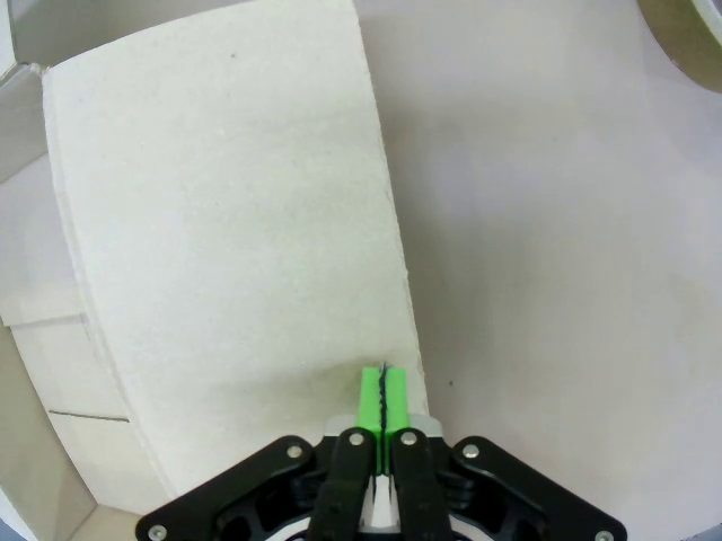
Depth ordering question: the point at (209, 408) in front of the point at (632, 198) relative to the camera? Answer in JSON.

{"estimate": true}

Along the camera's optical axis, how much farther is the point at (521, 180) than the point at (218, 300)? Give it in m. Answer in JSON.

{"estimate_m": 0.061}

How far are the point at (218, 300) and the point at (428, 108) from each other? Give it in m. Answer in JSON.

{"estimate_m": 0.137}

